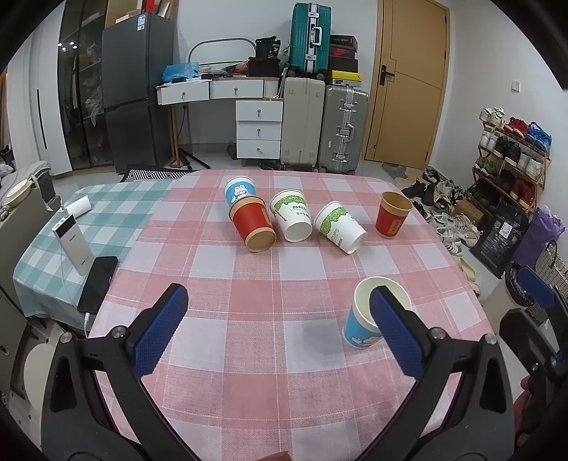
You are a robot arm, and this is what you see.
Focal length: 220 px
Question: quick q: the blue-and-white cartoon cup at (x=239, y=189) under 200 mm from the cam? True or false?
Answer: False

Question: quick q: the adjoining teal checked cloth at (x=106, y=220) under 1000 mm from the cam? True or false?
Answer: True

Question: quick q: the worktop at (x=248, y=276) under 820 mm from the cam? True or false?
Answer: True

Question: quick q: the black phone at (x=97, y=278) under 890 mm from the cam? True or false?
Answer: True

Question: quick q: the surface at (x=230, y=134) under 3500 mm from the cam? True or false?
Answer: True

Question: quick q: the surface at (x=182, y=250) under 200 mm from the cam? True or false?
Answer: False

